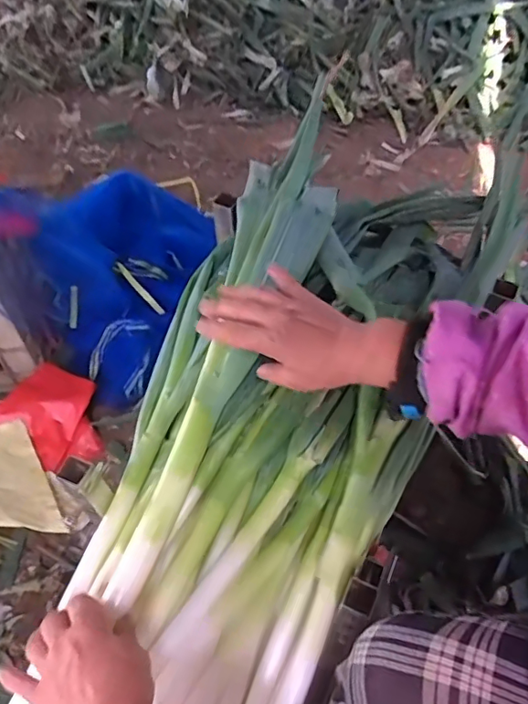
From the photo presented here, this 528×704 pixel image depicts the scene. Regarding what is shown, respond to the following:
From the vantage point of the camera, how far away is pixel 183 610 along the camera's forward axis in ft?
1.466

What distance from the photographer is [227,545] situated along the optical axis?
478 mm

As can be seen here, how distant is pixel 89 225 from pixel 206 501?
0.724 meters

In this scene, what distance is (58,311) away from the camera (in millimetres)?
1142

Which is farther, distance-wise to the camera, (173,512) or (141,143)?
(141,143)

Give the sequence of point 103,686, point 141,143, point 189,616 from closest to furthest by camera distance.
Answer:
1. point 103,686
2. point 189,616
3. point 141,143

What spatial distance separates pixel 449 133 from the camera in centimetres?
180.3

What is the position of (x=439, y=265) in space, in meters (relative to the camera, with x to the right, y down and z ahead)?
(0.206, -0.095, 0.628)

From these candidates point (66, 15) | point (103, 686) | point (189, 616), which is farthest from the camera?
point (66, 15)

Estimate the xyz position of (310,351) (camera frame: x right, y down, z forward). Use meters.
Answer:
(0.040, 0.003, 0.450)

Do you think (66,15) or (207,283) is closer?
(207,283)

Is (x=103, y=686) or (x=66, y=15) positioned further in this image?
(x=66, y=15)

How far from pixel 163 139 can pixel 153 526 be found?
5.046 feet

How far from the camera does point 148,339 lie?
1.042m

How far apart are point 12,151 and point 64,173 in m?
0.261

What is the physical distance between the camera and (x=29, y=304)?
108.2cm

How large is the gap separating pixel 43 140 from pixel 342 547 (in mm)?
1753

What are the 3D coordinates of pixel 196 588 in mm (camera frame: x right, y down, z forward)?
(-62, 221, 459)

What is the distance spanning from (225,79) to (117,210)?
1075 mm

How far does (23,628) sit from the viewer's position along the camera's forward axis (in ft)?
2.506

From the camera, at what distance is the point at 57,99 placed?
1900 mm

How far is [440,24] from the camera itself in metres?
1.980

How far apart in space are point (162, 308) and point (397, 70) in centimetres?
133.5
